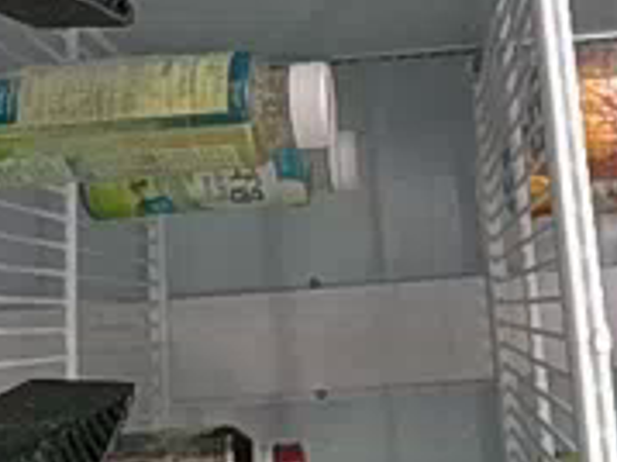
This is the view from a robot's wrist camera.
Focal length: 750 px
Measured from the camera, the surface at x=384, y=249 is 0.646 m away.
The surface at x=146, y=287 is more remote from the camera than the surface at x=504, y=36 by 0.194 m.
The z-distance from the camera to the surface at x=398, y=322 is 0.622 m.
From the lens, the surface at x=432, y=136 is about 0.648 m away.
Measured in 3D, the distance from the surface at x=394, y=167 to the surface at x=384, y=249 is 0.073 m.
The camera depth at the surface at x=394, y=167 is 0.650 m.
